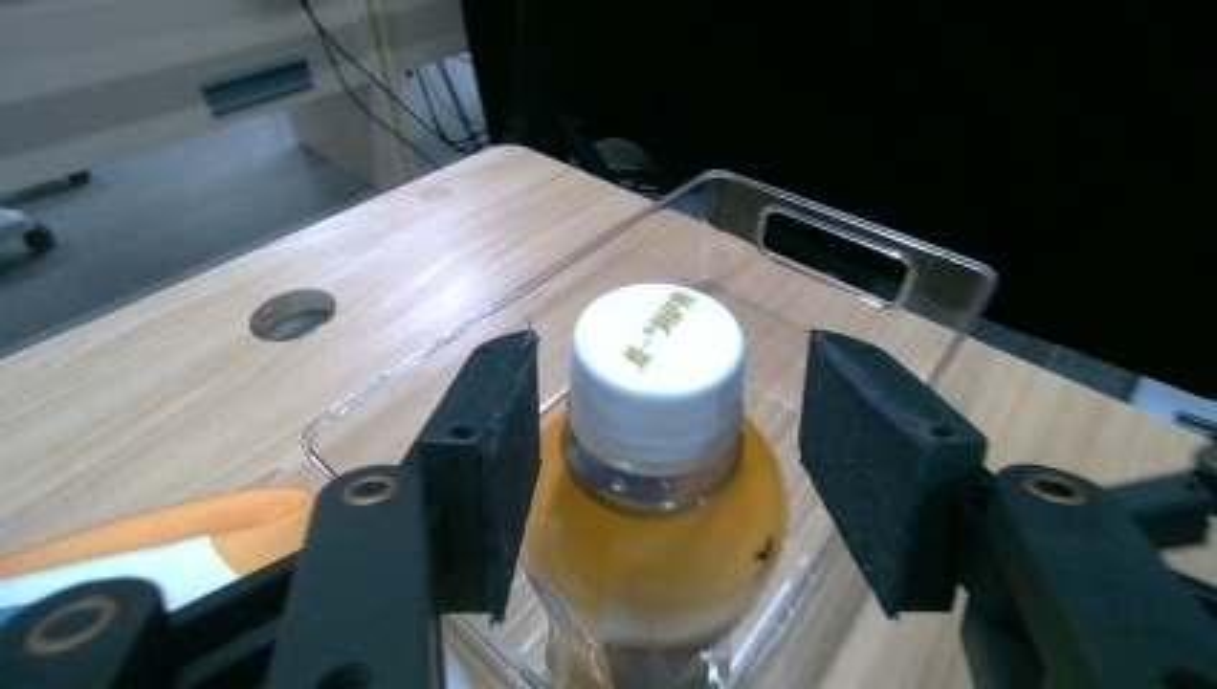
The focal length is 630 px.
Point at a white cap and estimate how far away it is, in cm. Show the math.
Position in the image: (655, 363)
Opposite edges: (572, 378), (741, 378)
Size in pixels = 741 − 572 = 169 px
True size ≈ 2.5 cm
Depth = focal length × true size ÷ size in pixels = 630 × 2.5 ÷ 169 = 9.3 cm
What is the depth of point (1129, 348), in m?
1.081
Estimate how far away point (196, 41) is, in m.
1.135
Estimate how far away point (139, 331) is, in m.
0.368
